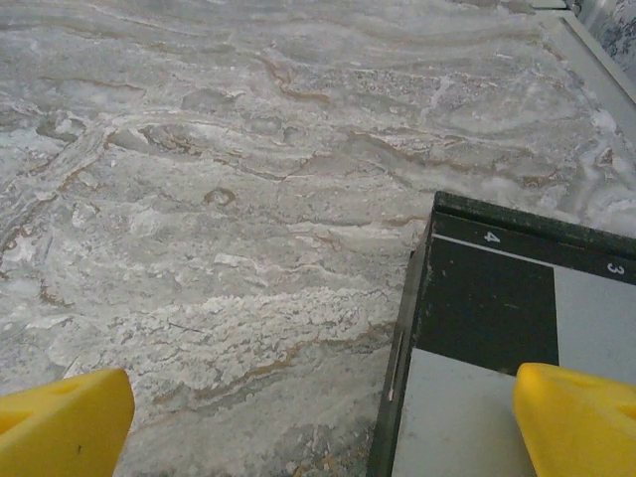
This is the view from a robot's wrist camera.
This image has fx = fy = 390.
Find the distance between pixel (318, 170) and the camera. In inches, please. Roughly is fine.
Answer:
Pixel (318, 170) sits about 8 inches away.
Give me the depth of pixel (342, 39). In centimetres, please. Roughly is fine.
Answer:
Somewhere near 28 centimetres.
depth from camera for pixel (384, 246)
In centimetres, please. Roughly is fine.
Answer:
About 18 centimetres from the camera.
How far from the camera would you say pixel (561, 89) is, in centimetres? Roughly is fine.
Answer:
25 centimetres or so.
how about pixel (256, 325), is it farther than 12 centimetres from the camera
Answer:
Yes.
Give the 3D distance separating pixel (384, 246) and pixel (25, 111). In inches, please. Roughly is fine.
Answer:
Approximately 8 inches.
